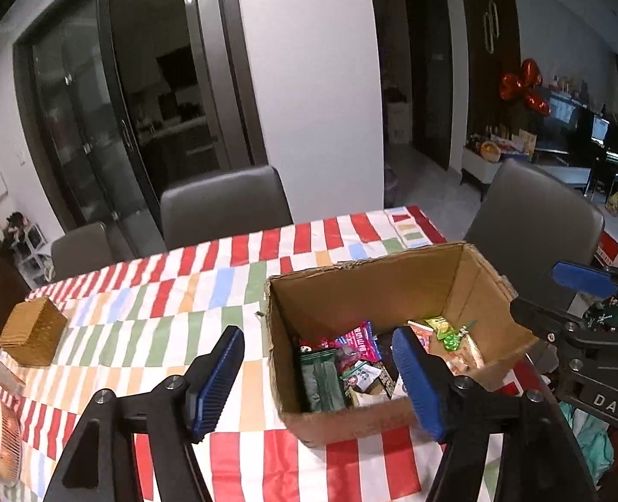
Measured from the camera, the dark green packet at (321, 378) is 281 mm away.
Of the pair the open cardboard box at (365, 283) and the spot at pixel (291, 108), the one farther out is the spot at pixel (291, 108).
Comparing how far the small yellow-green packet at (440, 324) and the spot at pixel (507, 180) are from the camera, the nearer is the small yellow-green packet at (440, 324).
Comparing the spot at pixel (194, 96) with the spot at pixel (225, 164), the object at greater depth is the spot at pixel (194, 96).
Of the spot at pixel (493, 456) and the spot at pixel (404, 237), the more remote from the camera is the spot at pixel (404, 237).
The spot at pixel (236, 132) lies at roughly 1248 mm from the camera.
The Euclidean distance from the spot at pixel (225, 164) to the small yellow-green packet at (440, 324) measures 1480 mm.
